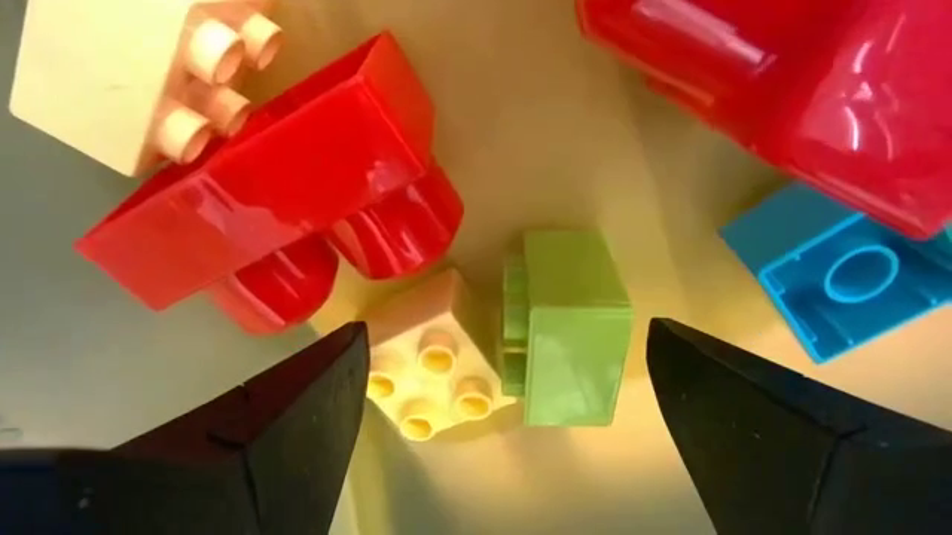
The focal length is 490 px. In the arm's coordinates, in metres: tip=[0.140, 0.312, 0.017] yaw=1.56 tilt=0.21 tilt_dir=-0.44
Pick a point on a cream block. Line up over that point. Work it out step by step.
Cream block: at (429, 357)
Going straight down, the gripper lands at: (521, 347)
Error right in the picture ≈ -0.021 m
Error up in the picture ≈ -0.004 m
Picture right, in the arm's axes = (cos(yaw), sin(yaw)) = (cos(1.56), sin(1.56)) = (0.011, 1.000)
Picture up, in the arm's axes = (-sin(yaw), cos(yaw)) = (-1.000, 0.011)
Move = error right · picture right + error up · picture up = -0.021 · (0.011, 1.000) + (-0.004) · (-1.000, 0.011) = (0.004, -0.021) m
Goal = tip + move = (0.140, 0.312) + (0.004, -0.021) = (0.144, 0.291) m
Distance to move = √(0.004² + (-0.021)²) = 0.021 m
Lined up before the move (within 0.02 m)? 0.021 ≥ 0.02, so no
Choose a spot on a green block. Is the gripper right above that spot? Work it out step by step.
Green block: at (565, 327)
Going straight down, the gripper lands at: (521, 347)
Error right in the picture ≈ 0.008 m
Error up in the picture ≈ 0.015 m
Picture right, in the arm's axes = (cos(yaw), sin(yaw)) = (cos(1.56), sin(1.56)) = (0.011, 1.000)
Picture up, in the arm's axes = (-sin(yaw), cos(yaw)) = (-1.000, 0.011)
Move = error right · picture right + error up · picture up = 0.008 · (0.011, 1.000) + 0.015 · (-1.000, 0.011) = (-0.015, 0.008) m
Goal = tip + move = (0.140, 0.312) + (-0.015, 0.008) = (0.125, 0.320) m
Distance to move = √((-0.015)² + 0.008²) = 0.017 m
Lined up (within 0.02 m)? 0.017 < 0.02, so yes
